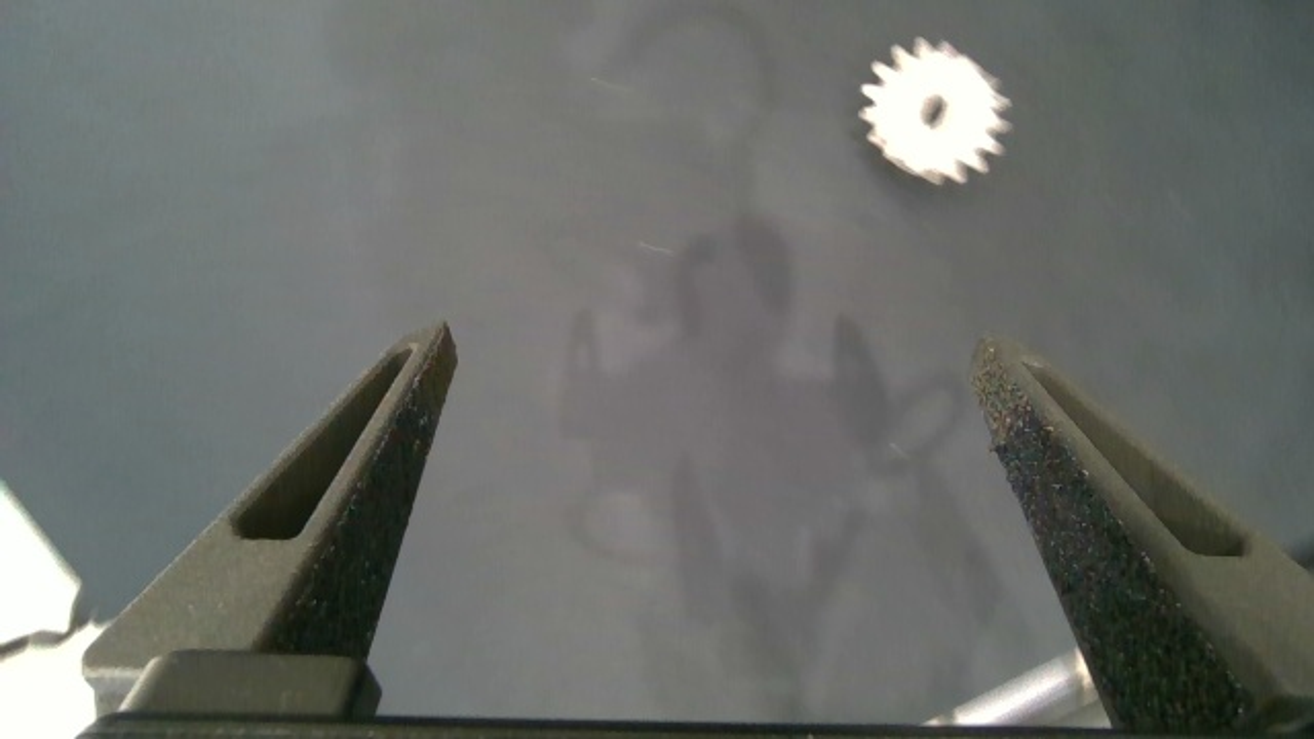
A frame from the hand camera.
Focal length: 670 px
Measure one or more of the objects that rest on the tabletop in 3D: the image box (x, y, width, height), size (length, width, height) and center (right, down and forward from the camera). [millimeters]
1. white gear: [860, 39, 150, 146], [51, 45, 25], [98, -93, 242] mm

